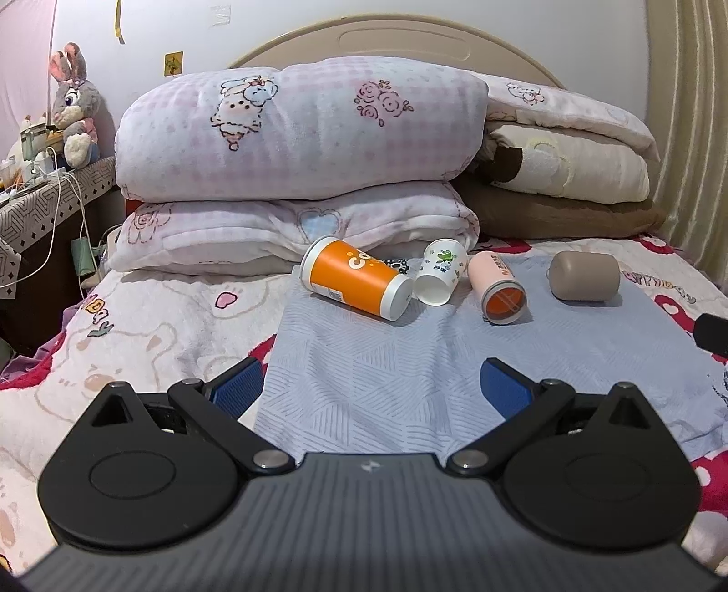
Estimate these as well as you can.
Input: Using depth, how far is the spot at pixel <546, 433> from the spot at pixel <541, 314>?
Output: 0.417 m
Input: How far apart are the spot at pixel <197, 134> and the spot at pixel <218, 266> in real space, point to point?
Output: 0.216 m
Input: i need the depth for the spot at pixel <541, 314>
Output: 0.437 m
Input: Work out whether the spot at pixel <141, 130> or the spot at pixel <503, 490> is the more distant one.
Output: The spot at pixel <141, 130>
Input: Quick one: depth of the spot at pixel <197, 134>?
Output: 0.416 m
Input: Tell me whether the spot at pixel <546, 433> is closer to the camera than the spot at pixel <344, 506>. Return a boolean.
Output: False
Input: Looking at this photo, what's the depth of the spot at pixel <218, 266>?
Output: 0.521 m
